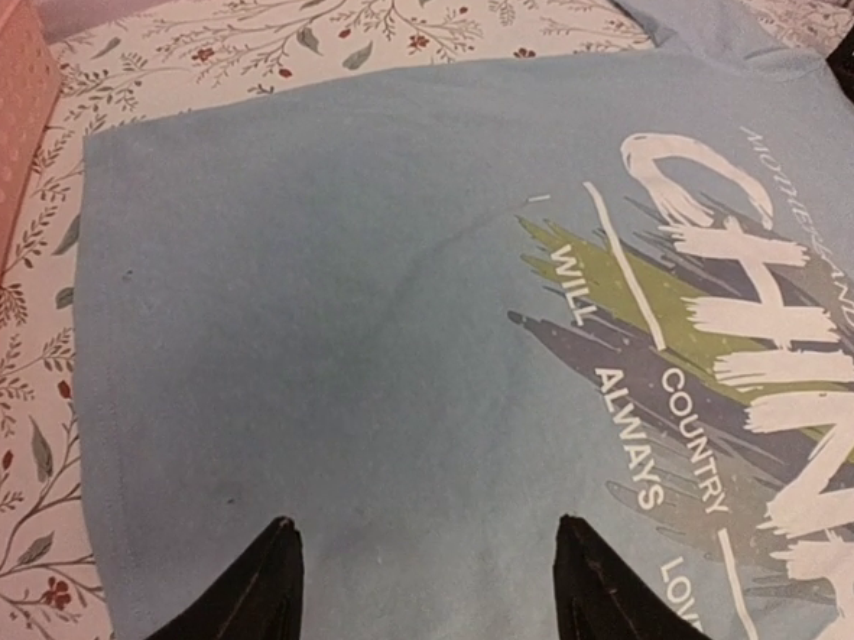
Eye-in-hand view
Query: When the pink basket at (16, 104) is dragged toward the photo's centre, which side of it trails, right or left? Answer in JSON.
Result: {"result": "left"}
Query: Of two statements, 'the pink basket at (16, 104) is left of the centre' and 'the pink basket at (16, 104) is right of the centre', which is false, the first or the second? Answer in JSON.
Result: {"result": "the second"}
